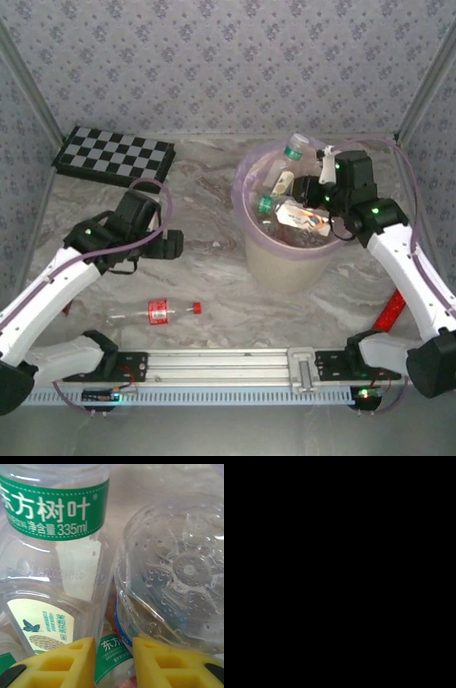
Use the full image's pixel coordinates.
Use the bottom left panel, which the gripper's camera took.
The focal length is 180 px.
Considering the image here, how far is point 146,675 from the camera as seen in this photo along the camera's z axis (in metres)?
0.064

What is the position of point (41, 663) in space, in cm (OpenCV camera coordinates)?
(-2.5, 3.2, 6.5)

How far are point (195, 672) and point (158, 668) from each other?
1.2cm

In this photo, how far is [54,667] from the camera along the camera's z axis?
71mm

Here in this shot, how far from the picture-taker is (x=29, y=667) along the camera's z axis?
0.206 ft

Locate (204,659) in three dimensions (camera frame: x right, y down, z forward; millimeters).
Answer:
(34, 30, 65)

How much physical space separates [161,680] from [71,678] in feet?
0.090

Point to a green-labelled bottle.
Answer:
[114,653]

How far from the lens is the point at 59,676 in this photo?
5.8 cm

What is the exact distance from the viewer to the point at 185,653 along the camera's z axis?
0.071 m

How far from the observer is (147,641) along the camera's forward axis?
0.083 meters

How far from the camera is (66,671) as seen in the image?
60mm

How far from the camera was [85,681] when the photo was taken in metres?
0.066
